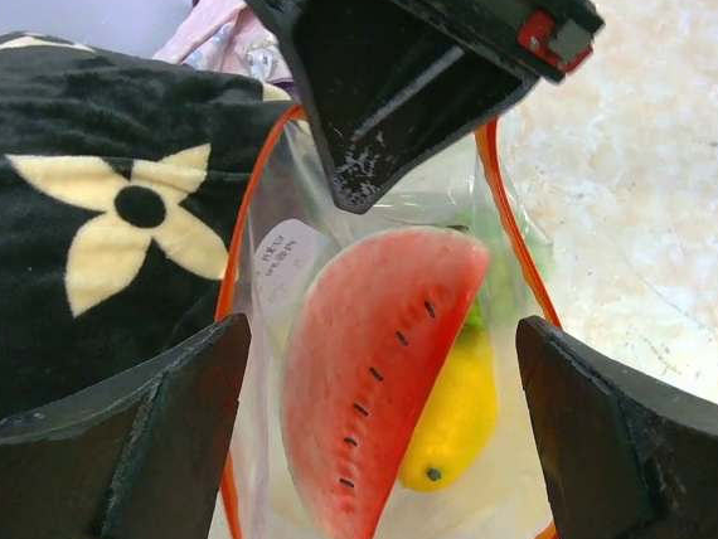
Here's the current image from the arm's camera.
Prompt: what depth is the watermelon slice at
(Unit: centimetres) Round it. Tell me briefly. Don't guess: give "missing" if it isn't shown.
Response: It's roughly 20 cm from the lens.

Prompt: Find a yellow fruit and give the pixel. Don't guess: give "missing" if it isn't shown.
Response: (456, 418)

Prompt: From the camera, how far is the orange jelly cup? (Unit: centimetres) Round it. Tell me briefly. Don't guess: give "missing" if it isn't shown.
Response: missing

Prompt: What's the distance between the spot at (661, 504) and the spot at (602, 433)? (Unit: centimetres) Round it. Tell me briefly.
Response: My estimate is 2 cm.

